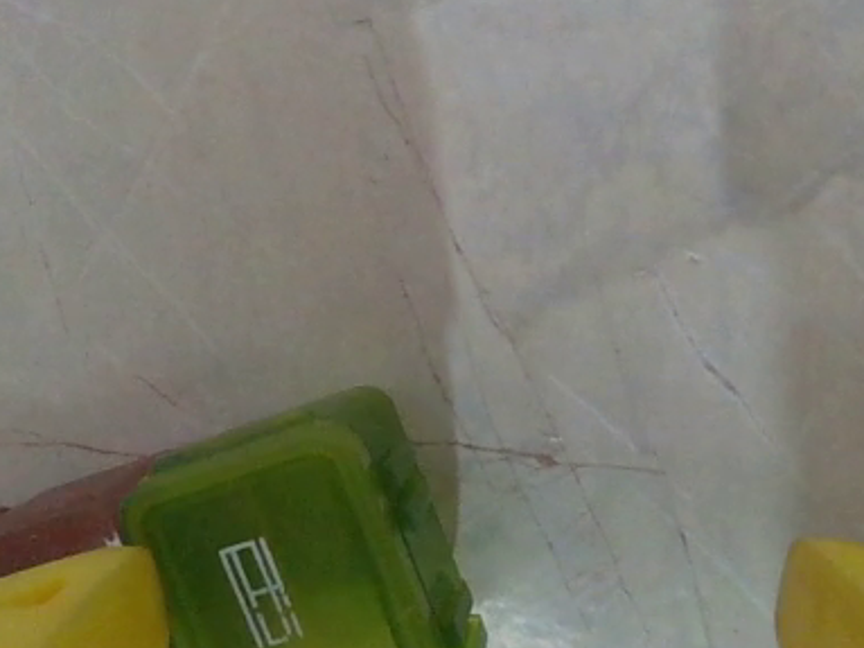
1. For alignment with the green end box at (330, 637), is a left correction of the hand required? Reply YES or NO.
YES
